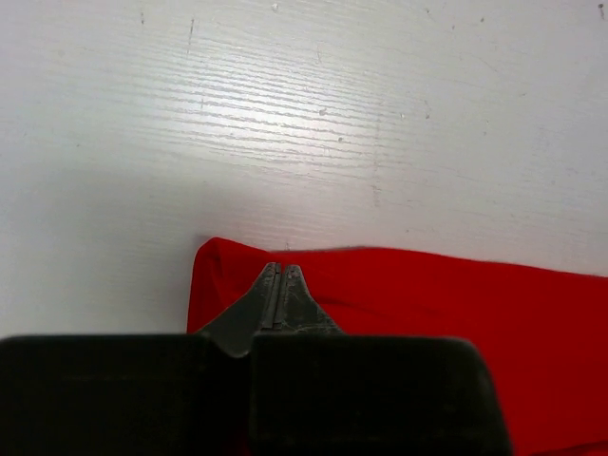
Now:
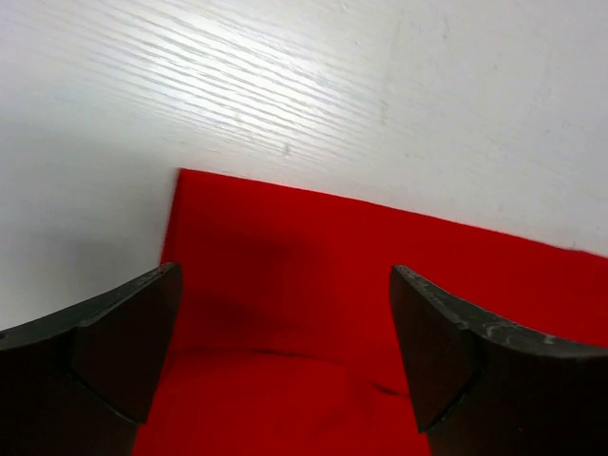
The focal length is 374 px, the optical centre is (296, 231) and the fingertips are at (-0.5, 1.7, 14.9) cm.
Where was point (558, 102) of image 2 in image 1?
[560, 151]
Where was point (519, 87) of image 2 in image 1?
[514, 146]
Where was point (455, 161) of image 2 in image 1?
[457, 227]
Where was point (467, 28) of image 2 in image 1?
[450, 103]
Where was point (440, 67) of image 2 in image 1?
[427, 144]
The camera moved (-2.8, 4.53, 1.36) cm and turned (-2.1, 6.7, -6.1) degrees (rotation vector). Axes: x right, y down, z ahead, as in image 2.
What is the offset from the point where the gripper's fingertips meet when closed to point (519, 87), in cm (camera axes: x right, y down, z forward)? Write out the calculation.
Match in image 1: (514, 146)
Lens distortion: small
Corrected for the turn = (514, 146) rotated by (2.1, -6.7, 6.1) degrees = (468, 157)
Disparity in y = 157 − 87 = 70 px
Pixels from centre = 157 − 231 = -74 px
Depth = (focal length × move down − pixels from centre × move ahead) ÷ disparity = (374 × 4.53 − (-74) × 1.36) ÷ 70 = (1694.22 − (-100.64)) ÷ 70 = 1794.86 ÷ 70 = 25.6 cm
Right of the camera ≈ 15.4 cm
Down from the camera ≈ -10.0 cm
Offset = (right, down, depth) − fingertips = (15.4, -10.0, 25.6) − (-0.5, 1.7, 14.9) = (15.9, -11.7, 10.7) cm
Is that point where the fingertips would close? no
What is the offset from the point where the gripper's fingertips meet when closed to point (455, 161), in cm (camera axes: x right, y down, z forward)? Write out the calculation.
Match in image 1: (457, 227)
Lens distortion: small
Corrected for the turn = (457, 227) rotated by (2.1, -6.7, 6.1) degrees = (408, 228)
Disparity in y = 228 − 161 = 67 px
Pixels from centre = 228 − 231 = -3 px
Depth = (focal length × move down − pixels from centre × move ahead) ÷ disparity = (374 × 4.53 − (-3) × 1.36) ÷ 67 = (1694.22 − (-4.08)) ÷ 67 = 1698.3 ÷ 67 = 25.3 cm
Right of the camera = (x − centre x) × depth ÷ focal length = (455 − 296) × 25.3 ÷ 374 = 10.8 cm
Down from the camera = (y − centre y) × depth ÷ focal length = (161 − 231) × 25.3 ÷ 374 = -4.7 cm
Offset = (right, down, depth) − fingertips = (10.8, -4.7, 25.3) − (-0.5, 1.7, 14.9) = (11.3, -6.4, 10.4) cm
Is that point where the fingertips would close? no
